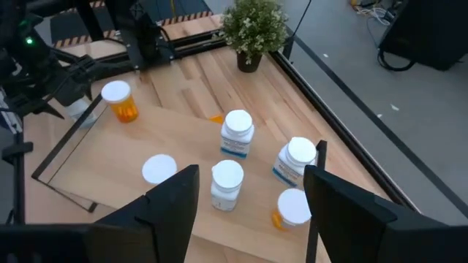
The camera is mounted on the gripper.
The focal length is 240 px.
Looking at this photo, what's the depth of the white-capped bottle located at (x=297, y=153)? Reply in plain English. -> The z-distance from the camera to the white-capped bottle located at (x=297, y=153) is 0.32 m.
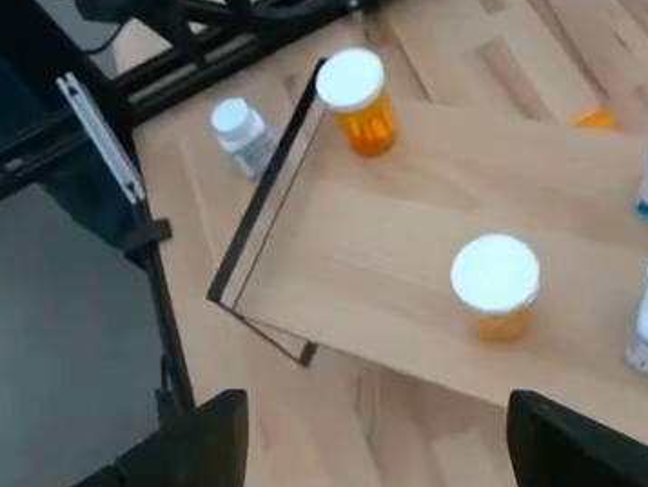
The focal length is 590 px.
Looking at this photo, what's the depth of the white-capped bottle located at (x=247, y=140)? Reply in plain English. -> The z-distance from the camera to the white-capped bottle located at (x=247, y=140) is 0.59 m.
